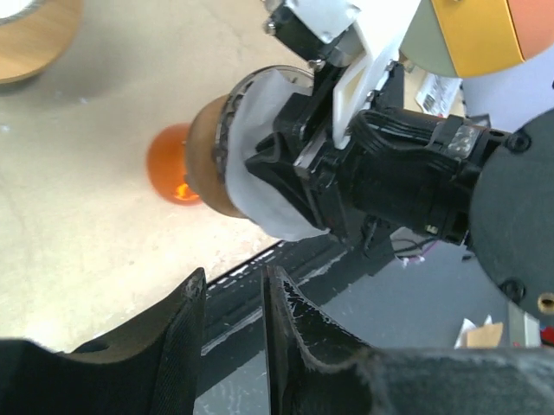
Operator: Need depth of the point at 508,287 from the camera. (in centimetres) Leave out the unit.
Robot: 13.3
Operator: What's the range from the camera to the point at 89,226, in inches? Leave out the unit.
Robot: 14.1
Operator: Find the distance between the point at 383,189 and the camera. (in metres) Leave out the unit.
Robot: 0.178
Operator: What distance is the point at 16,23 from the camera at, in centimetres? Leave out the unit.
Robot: 20.4
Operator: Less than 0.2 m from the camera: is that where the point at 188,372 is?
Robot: yes
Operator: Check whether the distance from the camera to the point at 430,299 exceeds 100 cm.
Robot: no
